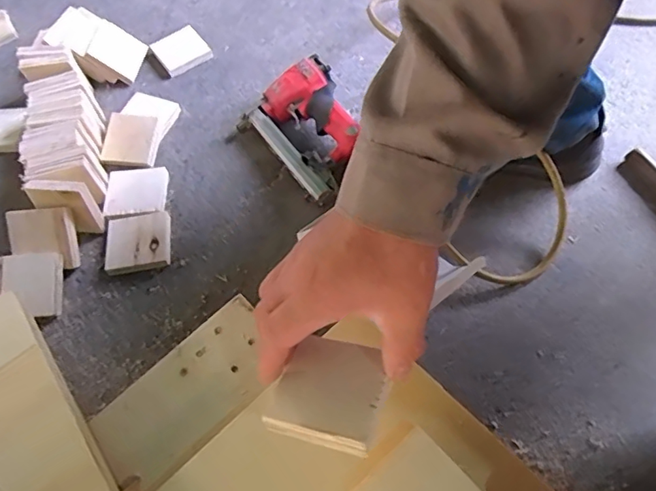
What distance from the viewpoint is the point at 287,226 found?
63.2cm

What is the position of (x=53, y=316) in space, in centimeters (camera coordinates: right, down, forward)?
(-31.6, 8.2, 60.2)

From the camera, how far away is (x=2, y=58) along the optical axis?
83.3 centimetres

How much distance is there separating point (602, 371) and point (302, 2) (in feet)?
2.307

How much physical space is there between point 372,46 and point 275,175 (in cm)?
28.4

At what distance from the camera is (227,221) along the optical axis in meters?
0.661

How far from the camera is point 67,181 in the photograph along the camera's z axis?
0.608 meters

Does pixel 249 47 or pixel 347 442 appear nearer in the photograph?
pixel 347 442

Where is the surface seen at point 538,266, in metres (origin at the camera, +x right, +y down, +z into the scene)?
(0.235, 0.024, 0.586)

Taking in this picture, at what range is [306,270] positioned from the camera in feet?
1.044

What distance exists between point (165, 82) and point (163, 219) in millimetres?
257

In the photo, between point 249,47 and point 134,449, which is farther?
point 249,47

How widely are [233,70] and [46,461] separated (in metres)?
0.592

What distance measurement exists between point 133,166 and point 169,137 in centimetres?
7.4

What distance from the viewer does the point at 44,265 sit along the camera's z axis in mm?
608

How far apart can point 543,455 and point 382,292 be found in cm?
30.5

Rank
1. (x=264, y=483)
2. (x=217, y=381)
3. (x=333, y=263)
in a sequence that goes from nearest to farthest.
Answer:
(x=333, y=263) < (x=264, y=483) < (x=217, y=381)

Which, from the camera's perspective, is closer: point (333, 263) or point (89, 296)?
point (333, 263)

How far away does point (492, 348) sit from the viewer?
55.3 cm

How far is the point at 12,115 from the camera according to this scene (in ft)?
2.475

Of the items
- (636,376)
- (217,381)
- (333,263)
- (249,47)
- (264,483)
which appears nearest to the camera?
(333,263)

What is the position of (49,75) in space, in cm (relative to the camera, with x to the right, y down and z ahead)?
(-37.5, -22.9, 70.5)

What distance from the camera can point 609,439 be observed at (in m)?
0.501
